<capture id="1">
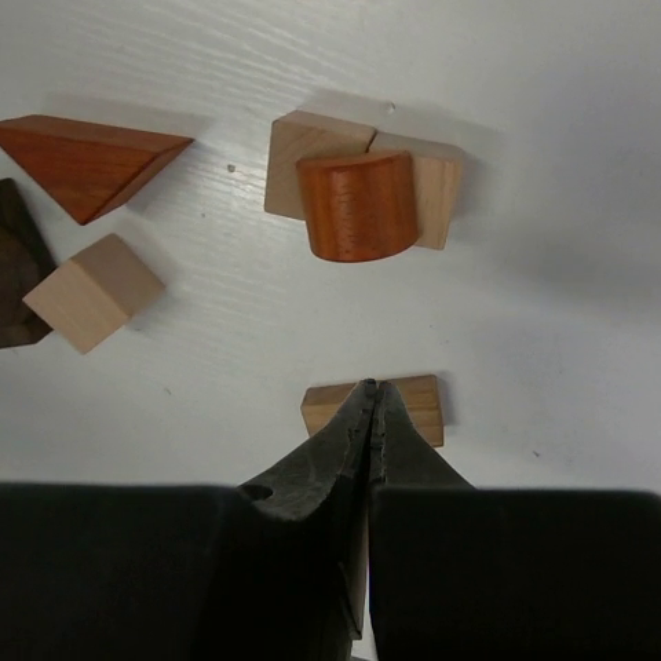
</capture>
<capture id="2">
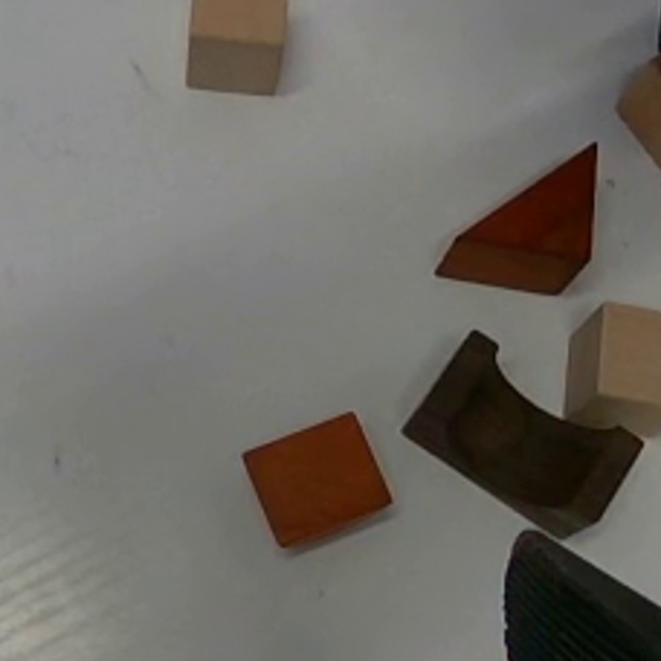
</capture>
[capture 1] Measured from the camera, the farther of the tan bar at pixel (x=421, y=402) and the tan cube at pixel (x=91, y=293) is the tan bar.
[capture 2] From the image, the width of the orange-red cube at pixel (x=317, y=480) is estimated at 1.4 inches.
